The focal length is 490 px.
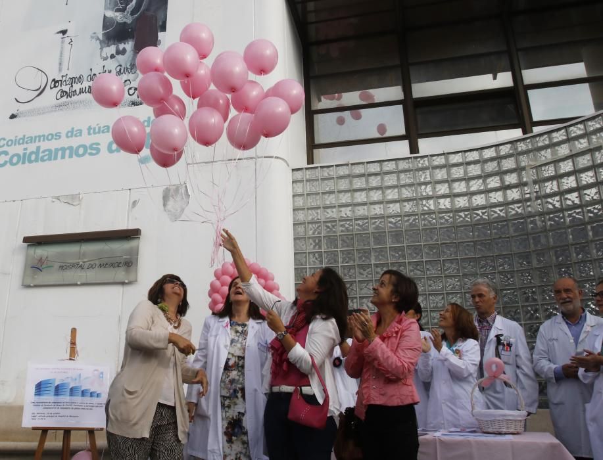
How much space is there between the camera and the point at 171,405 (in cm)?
263

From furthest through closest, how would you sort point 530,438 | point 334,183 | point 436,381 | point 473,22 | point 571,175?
point 473,22, point 334,183, point 571,175, point 436,381, point 530,438

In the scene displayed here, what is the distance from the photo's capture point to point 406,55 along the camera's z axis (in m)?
6.72

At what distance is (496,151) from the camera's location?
5297 millimetres

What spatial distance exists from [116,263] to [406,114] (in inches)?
157

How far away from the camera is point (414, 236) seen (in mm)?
5281

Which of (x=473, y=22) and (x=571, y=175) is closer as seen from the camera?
(x=571, y=175)

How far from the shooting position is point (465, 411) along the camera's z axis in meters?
3.25

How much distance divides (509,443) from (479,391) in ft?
2.96

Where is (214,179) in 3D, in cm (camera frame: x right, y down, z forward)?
(-97, -56, 544)

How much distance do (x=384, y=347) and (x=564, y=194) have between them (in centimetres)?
354

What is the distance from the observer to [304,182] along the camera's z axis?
5.68m

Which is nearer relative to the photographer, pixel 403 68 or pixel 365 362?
pixel 365 362

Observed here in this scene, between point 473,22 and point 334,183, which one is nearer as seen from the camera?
point 334,183

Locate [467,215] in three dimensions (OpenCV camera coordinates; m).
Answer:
(1.77, -0.16, 5.23)

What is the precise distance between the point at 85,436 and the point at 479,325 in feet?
12.5

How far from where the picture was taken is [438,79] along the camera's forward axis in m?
6.54

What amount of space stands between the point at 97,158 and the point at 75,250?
113 centimetres

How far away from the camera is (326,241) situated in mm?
5453

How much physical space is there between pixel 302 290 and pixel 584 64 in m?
5.63

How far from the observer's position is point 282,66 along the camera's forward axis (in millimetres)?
5742

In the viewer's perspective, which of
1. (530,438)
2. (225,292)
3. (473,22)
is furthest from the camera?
(473,22)

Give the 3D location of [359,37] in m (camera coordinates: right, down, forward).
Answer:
(0.82, -2.72, 6.94)
